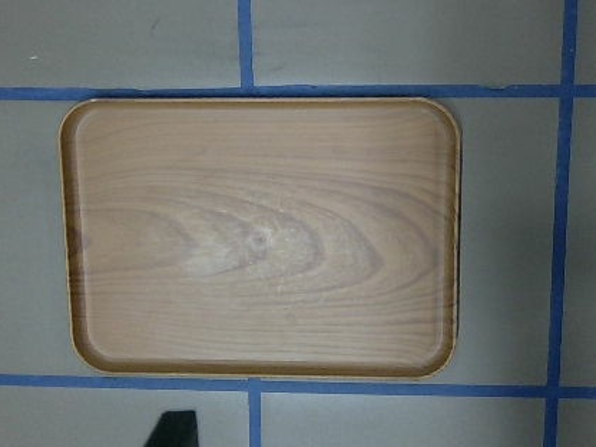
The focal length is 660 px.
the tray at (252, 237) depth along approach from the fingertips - 36.8 cm
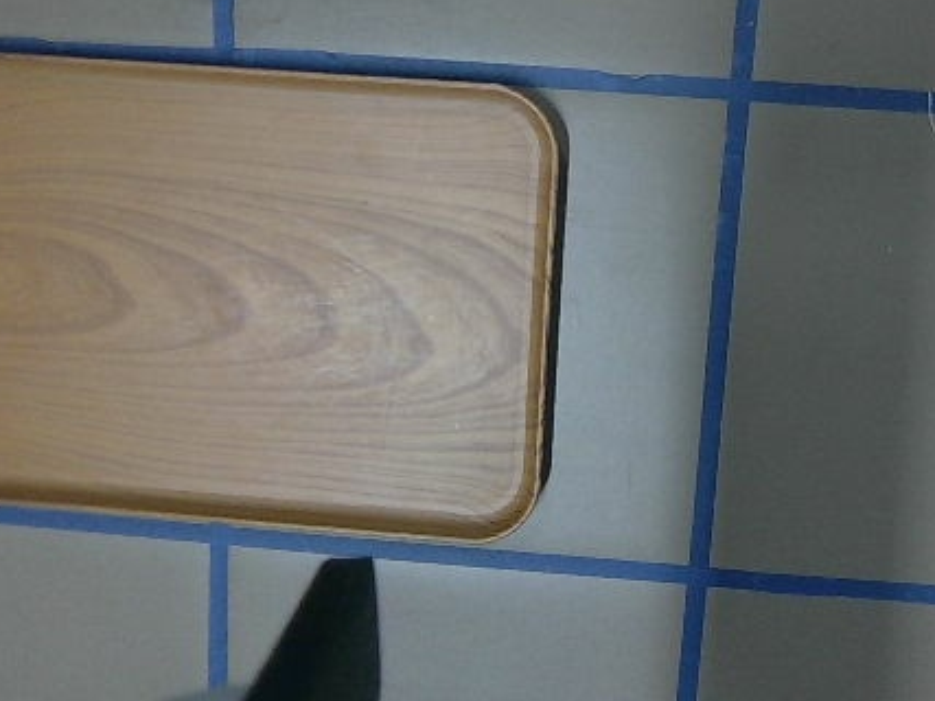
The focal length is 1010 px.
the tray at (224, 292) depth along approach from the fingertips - 33.5 cm
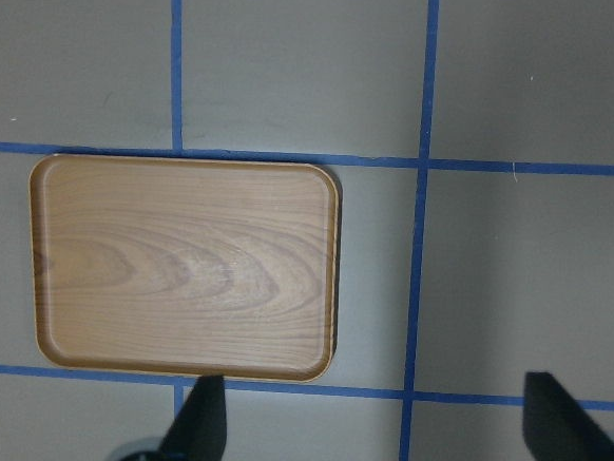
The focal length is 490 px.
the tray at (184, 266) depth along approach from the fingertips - 33.9 cm
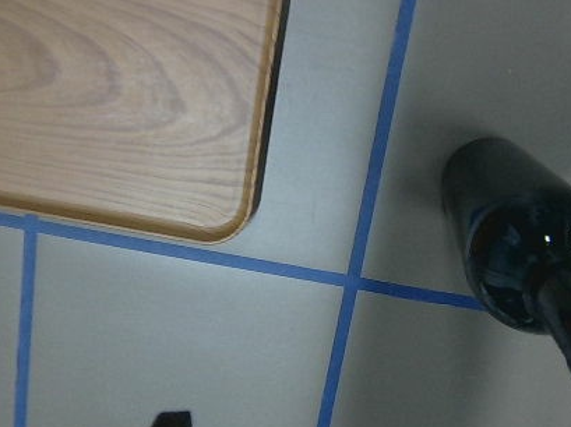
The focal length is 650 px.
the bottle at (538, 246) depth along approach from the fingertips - 12.7 cm
